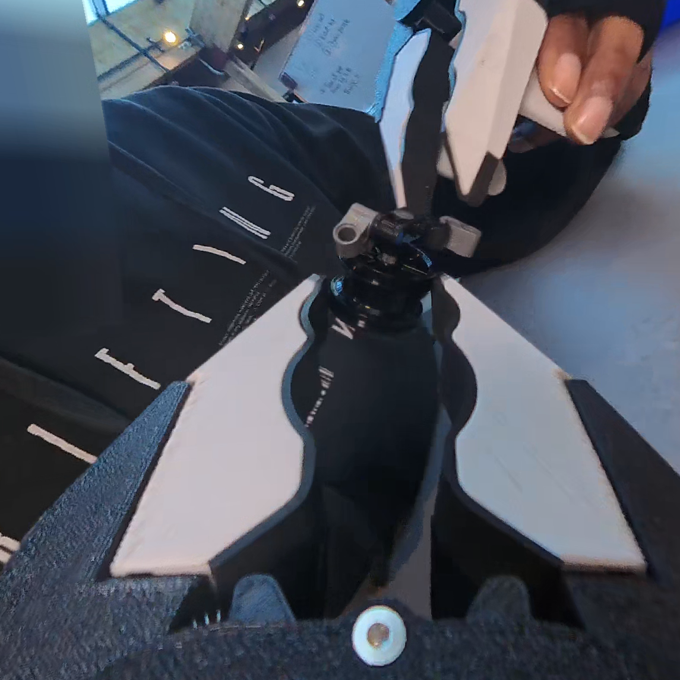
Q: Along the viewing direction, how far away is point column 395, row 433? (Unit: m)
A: 0.276 m
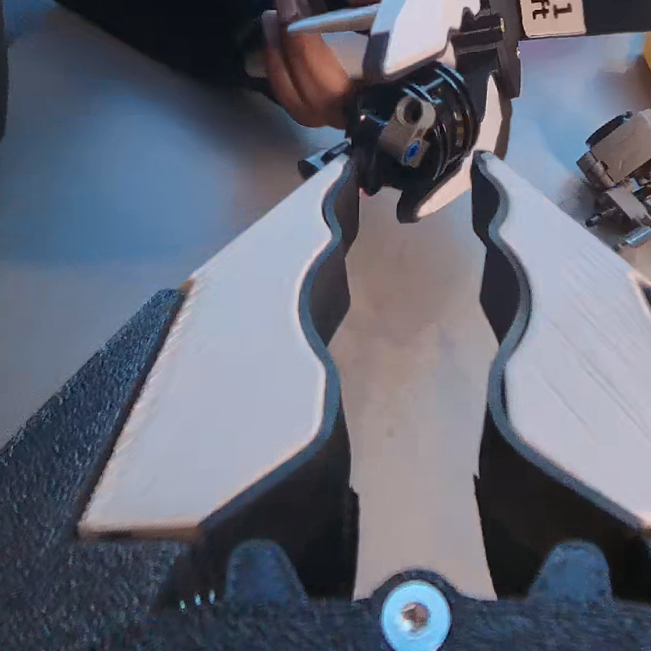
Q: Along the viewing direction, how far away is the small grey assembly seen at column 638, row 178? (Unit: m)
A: 0.317 m
